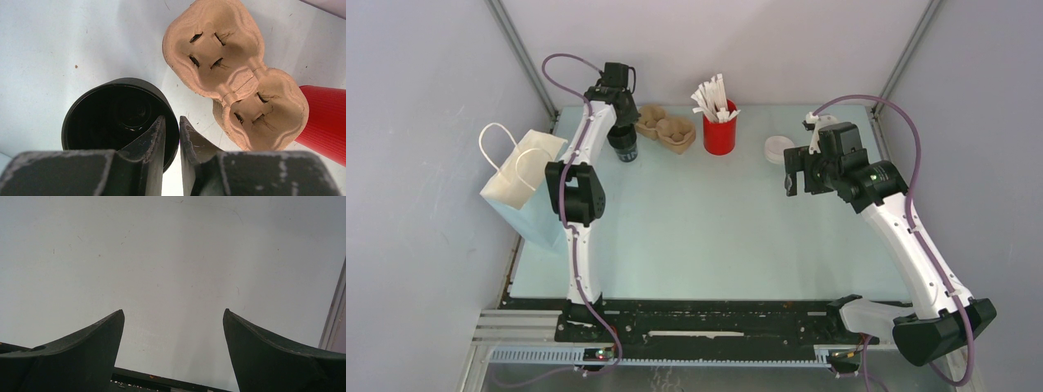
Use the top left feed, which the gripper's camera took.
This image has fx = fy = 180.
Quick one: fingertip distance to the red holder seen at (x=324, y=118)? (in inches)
9.1 in.
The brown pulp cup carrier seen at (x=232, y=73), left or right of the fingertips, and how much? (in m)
0.072 m to the right.
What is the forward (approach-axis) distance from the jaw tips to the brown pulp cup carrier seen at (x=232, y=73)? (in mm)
74 mm.
